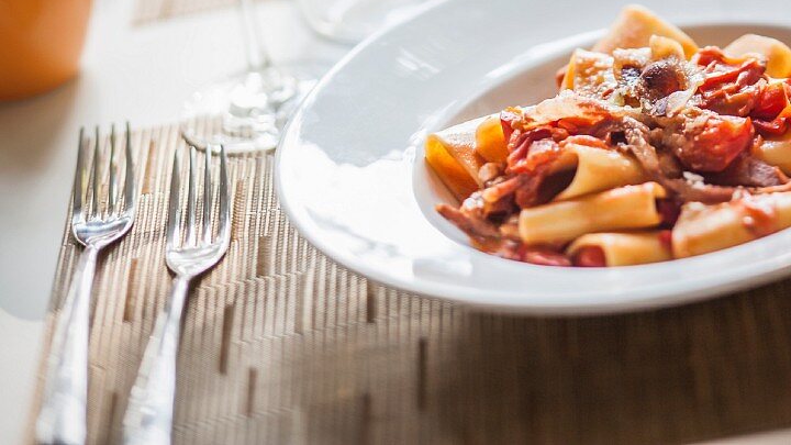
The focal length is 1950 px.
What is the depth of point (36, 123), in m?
0.865
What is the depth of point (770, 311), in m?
0.654
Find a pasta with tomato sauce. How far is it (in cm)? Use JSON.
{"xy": [657, 152], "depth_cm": 67.3}
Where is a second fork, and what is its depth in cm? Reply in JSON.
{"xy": [186, 264], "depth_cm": 71.2}
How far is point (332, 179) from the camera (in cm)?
68.4
